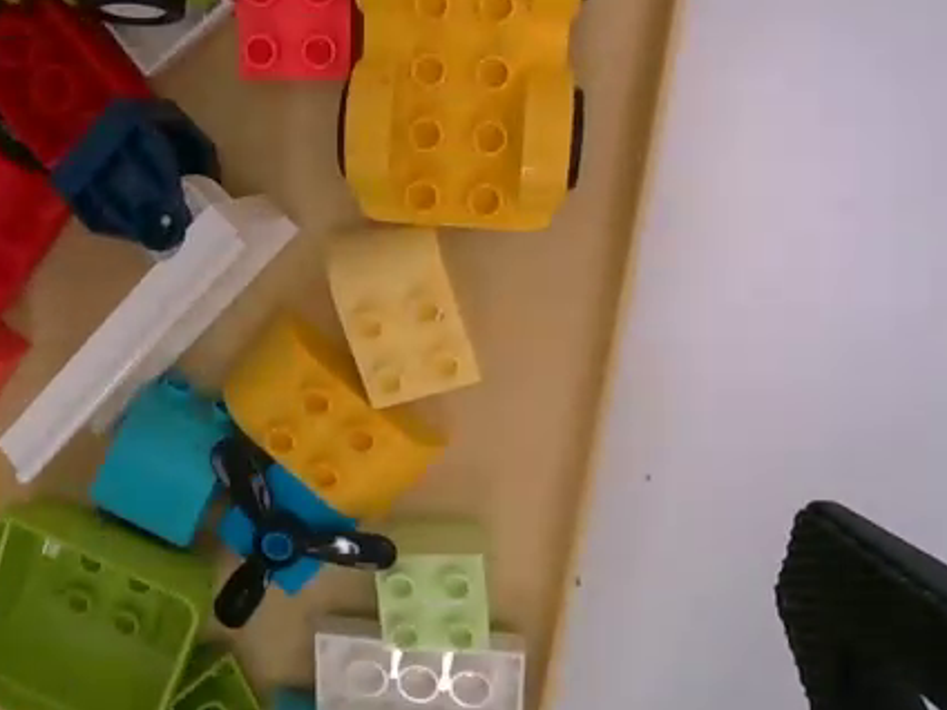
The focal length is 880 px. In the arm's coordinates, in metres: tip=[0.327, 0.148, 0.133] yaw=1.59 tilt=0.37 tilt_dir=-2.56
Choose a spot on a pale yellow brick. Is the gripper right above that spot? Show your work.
Pale yellow brick: at (400, 318)
Where the gripper would land: (489, 278)
Offset right in the image ≈ -0.022 m
Offset up in the image ≈ -0.008 m
Image right, in the arm's axes = (cos(yaw), sin(yaw)) = (cos(1.59), sin(1.59)) = (-0.019, 1.000)
Image up, in the arm's axes = (-sin(yaw), cos(yaw)) = (-1.000, -0.019)
Move = offset right × image right + offset up × image up = -0.022 × (-0.019, 1.000) + (-0.008) × (-1.000, -0.019) = (0.008, -0.022) m
Goal = tip + move = (0.327, 0.148) + (0.008, -0.022) = (0.335, 0.126) m
Length of the move = √(0.008² + (-0.022)²) = 0.023 m
Lined up (within 0.02 m)? 0.023 ≥ 0.02, so no
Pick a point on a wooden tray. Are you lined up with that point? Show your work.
Wooden tray: at (557, 344)
Where the gripper would land: (489, 278)
Offset right in the image ≈ 0.020 m
Offset up in the image ≈ -0.019 m
Image right, in the arm's axes = (cos(yaw), sin(yaw)) = (cos(1.59), sin(1.59)) = (-0.019, 1.000)
Image up, in the arm's axes = (-sin(yaw), cos(yaw)) = (-1.000, -0.019)
Move = offset right × image right + offset up × image up = 0.020 × (-0.019, 1.000) + (-0.019) × (-1.000, -0.019) = (0.019, 0.020) m
Goal = tip + move = (0.327, 0.148) + (0.019, 0.020) = (0.346, 0.168) m
Length of the move = √(0.019² + 0.020²) = 0.028 m
Lined up (within 0.02 m)? 0.028 ≥ 0.02, so no
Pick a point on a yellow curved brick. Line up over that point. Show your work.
Yellow curved brick: at (324, 423)
Where the gripper would land: (489, 278)
Offset right in the image ≈ -0.044 m
Offset up in the image ≈ -0.039 m
Image right, in the arm's axes = (cos(yaw), sin(yaw)) = (cos(1.59), sin(1.59)) = (-0.019, 1.000)
Image up, in the arm's axes = (-sin(yaw), cos(yaw)) = (-1.000, -0.019)
Move = offset right × image right + offset up × image up = -0.044 × (-0.019, 1.000) + (-0.039) × (-1.000, -0.019) = (0.040, -0.043) m
Goal = tip + move = (0.327, 0.148) + (0.040, -0.043) = (0.367, 0.105) m
Length of the move = √(0.040² + (-0.043)²) = 0.059 m
Already lined up (within 0.02 m)? 0.059 ≥ 0.02, so no
